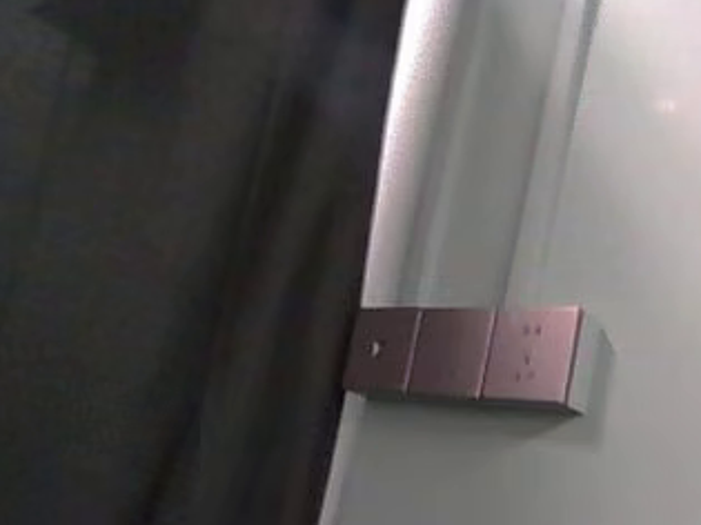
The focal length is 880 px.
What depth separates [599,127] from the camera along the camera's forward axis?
0.823 metres

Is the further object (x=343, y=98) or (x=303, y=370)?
(x=343, y=98)

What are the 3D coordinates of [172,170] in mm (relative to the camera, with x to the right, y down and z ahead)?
(-162, -84, 861)

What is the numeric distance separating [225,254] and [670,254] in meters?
0.417

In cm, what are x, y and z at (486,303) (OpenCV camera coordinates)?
(13.1, 4.0, 84.1)

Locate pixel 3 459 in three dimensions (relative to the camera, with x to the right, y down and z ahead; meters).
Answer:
(-0.283, 0.164, 0.757)

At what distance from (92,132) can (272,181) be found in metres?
0.171

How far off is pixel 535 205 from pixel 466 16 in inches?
10.29

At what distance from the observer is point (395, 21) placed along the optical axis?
982 mm

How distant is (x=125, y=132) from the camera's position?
0.845 m

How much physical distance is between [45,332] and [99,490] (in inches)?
5.66

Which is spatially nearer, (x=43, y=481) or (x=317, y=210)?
(x=43, y=481)

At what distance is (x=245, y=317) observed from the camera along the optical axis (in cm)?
87.1

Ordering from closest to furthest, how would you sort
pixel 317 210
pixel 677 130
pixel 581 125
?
pixel 677 130 → pixel 581 125 → pixel 317 210

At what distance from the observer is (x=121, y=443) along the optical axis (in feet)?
2.631

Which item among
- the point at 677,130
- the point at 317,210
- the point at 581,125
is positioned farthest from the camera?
the point at 317,210

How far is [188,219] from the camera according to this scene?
2.822 feet

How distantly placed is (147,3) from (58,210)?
21.7cm

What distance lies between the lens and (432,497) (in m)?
0.803

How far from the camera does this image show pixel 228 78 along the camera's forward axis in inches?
35.38

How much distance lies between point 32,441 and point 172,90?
343 mm

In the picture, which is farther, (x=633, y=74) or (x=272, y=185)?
(x=272, y=185)

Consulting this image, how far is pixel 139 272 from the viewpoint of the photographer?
83.2 centimetres
